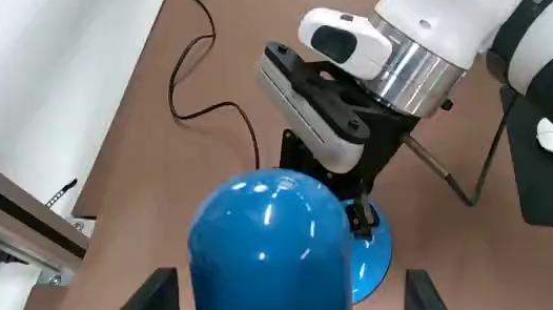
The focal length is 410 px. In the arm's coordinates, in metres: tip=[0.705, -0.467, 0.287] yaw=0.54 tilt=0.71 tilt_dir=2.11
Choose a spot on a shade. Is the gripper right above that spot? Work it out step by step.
Shade: at (271, 264)
Spot straight below the gripper: (293, 276)
Offset right in the image ~ -0.004 m
Offset up in the image ~ -0.006 m, after correcting for the viewing angle (in raw pixels, the point is above the landing spot)
Image right, in the arm's axes = (cos(yaw), sin(yaw)) = (cos(0.54), sin(0.54)) = (0.858, 0.514)
Image up, in the arm's axes = (-sin(yaw), cos(yaw)) = (-0.514, 0.858)
Move = offset right * image right + offset up * image up = -0.004 * (0.858, 0.514) + (-0.006) * (-0.514, 0.858) = (0.000, -0.007) m
New position = tip + move = (0.705, -0.467) + (0.000, -0.007) = (0.705, -0.474) m
Length of the move = sqrt(0.000**2 + (-0.007)**2) = 0.007 m
Lined up (within 0.02 m)? 0.007 < 0.02, so yes
